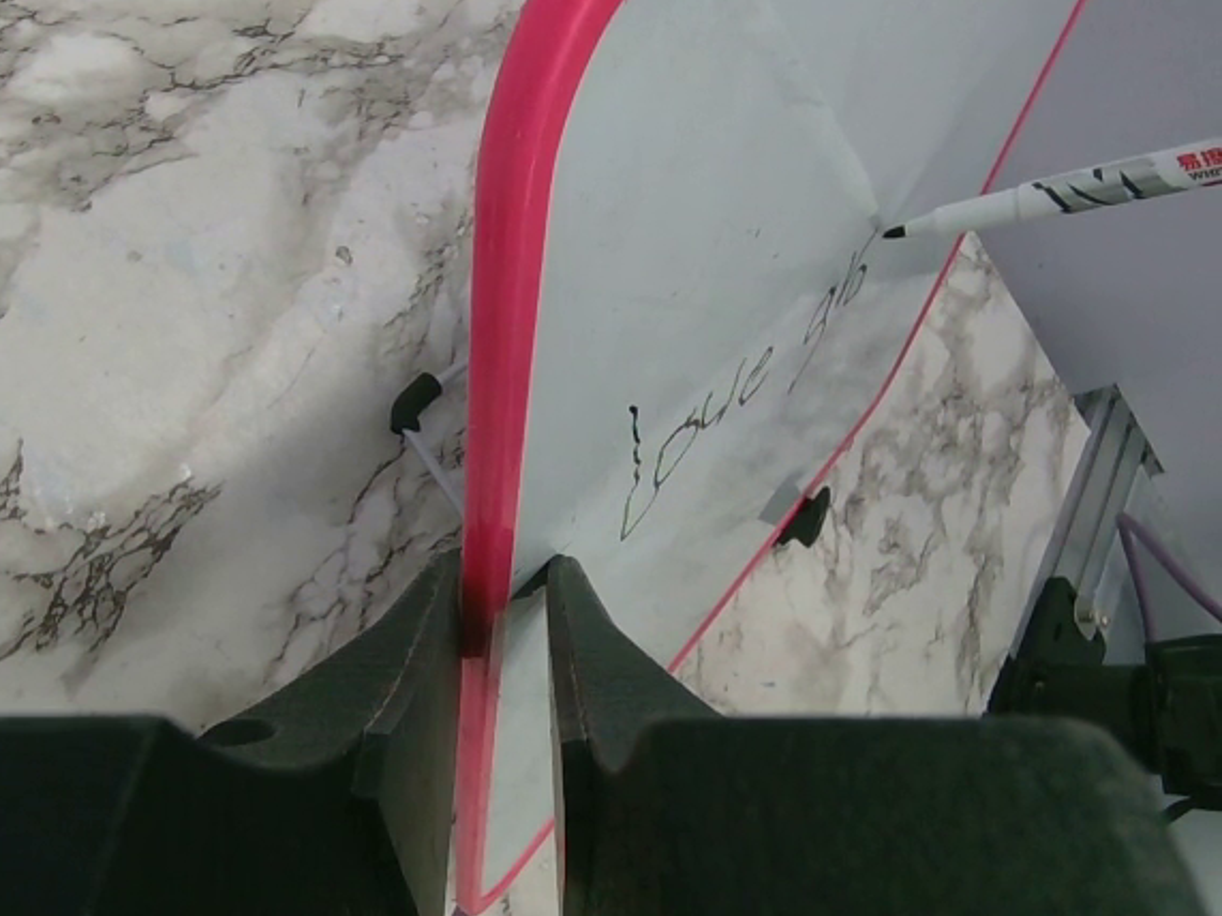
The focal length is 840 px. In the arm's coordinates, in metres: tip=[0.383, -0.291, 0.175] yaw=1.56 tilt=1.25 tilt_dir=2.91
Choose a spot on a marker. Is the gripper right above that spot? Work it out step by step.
Marker: pixel (1109, 191)
Spot straight below the gripper: (262, 651)
Gap right in the picture ≈ 0.133 m
Gap up in the picture ≈ 0.097 m
Picture right, in the arm's axes = (cos(yaw), sin(yaw)) = (cos(1.56), sin(1.56)) = (0.011, 1.000)
Picture up, in the arm's axes = (-sin(yaw), cos(yaw)) = (-1.000, 0.011)
Move = gap right × picture right + gap up × picture up = 0.133 × (0.011, 1.000) + 0.097 × (-1.000, 0.011) = (-0.096, 0.134) m
Goal = tip + move = (0.383, -0.291) + (-0.096, 0.134) = (0.287, -0.157) m
Length of the move = √((-0.096)² + 0.134²) = 0.165 m
Lined up (within 0.02 m)? 0.165 ≥ 0.02, so no
